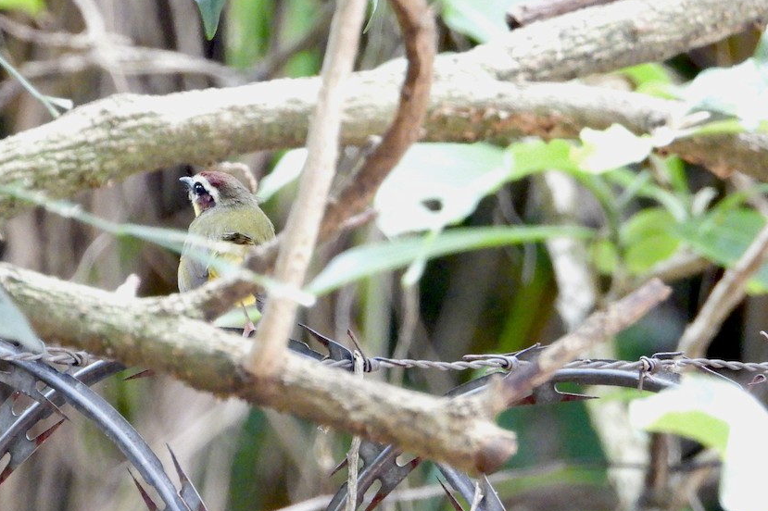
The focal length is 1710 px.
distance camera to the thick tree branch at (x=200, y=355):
66 cm
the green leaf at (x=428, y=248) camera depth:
70 cm
